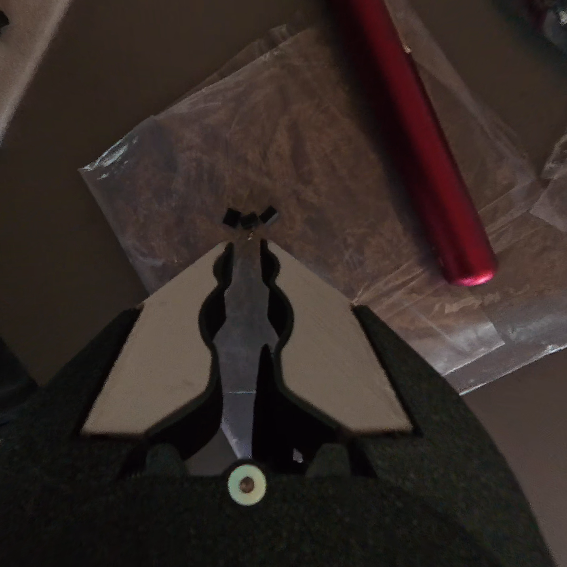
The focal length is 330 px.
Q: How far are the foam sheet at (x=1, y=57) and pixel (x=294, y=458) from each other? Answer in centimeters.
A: 24.7 cm
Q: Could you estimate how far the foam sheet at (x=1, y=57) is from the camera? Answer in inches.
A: 5.8 in
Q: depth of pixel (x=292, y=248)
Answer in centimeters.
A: 15.5 cm
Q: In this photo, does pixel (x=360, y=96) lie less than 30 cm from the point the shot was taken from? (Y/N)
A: Y
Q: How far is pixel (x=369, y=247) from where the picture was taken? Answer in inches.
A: 6.1 in
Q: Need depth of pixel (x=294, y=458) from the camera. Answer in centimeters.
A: 15.7 cm
